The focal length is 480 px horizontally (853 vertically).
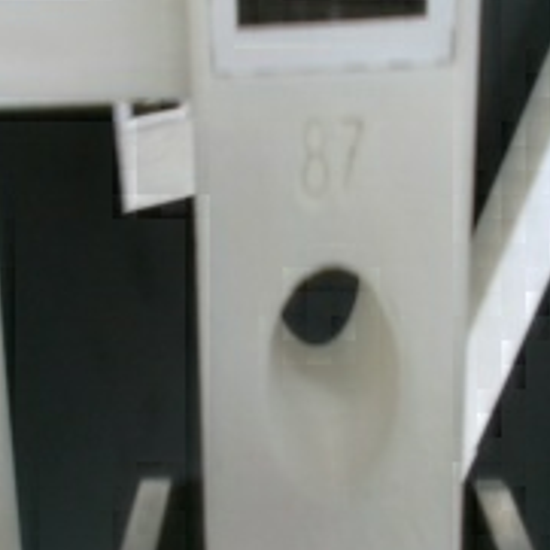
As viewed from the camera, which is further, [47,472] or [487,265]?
[47,472]

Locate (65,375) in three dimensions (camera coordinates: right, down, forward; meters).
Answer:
(-0.100, 0.027, 0.233)

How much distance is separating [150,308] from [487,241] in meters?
0.16

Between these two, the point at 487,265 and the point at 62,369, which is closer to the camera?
the point at 487,265

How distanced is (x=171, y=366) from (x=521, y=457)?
0.18 meters

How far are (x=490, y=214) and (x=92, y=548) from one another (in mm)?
212

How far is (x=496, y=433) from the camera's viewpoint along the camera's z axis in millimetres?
239

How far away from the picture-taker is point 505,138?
220mm

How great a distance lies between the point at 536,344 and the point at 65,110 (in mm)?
230

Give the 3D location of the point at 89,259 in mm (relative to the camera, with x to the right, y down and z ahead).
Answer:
(-86, -4, 226)

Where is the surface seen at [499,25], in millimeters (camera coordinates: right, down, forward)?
(102, -63, 214)

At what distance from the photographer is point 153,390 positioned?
234 mm

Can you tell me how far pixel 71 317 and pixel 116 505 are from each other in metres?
0.06

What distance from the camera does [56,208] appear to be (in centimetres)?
22.3

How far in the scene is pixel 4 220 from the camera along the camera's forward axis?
0.22 meters

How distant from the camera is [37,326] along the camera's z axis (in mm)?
230

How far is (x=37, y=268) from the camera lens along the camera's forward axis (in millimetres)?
226

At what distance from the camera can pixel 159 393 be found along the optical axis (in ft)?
0.77

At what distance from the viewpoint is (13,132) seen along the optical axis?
0.717 ft

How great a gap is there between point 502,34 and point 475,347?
8.1cm

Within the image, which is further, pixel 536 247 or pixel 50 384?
pixel 50 384
